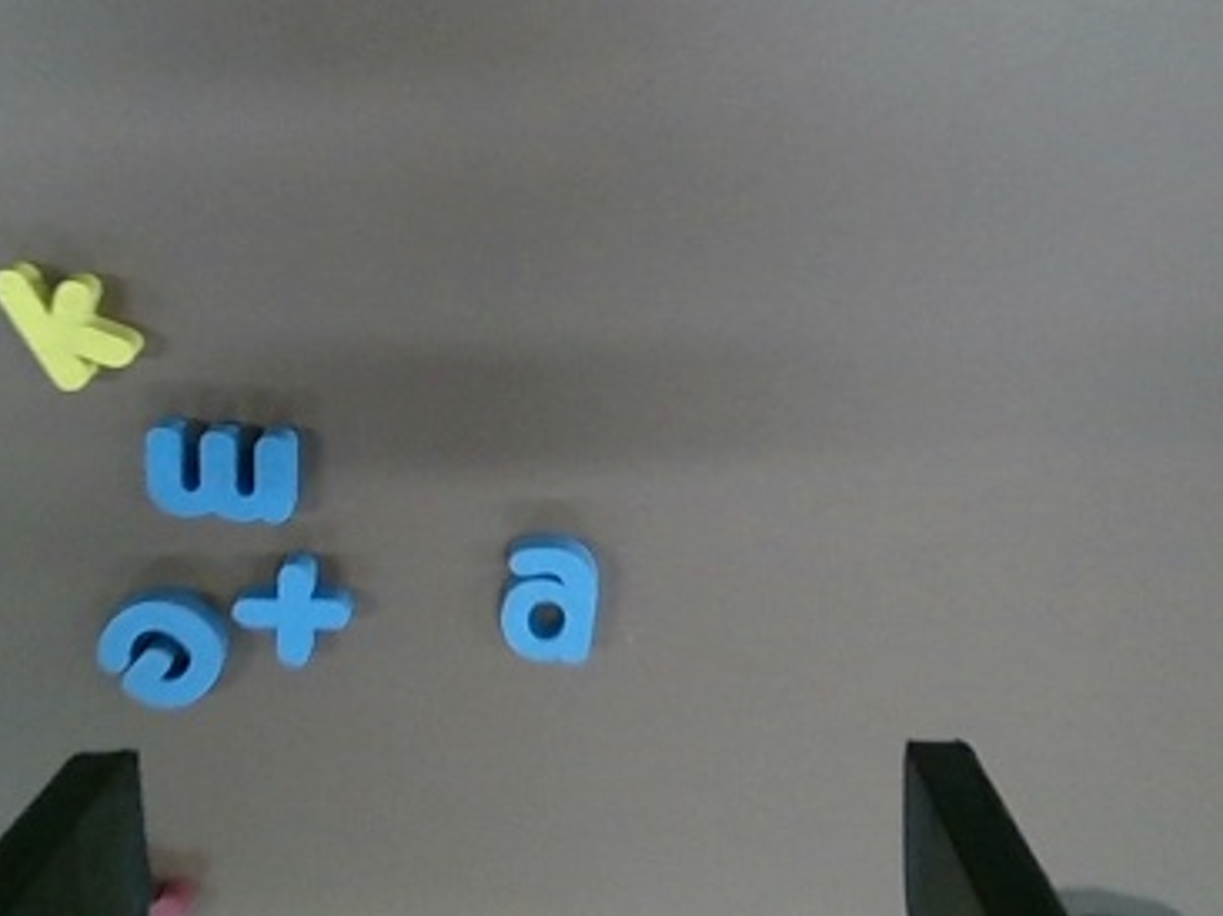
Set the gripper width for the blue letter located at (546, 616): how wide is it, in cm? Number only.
2.3

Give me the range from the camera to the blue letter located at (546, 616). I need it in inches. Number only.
13.2

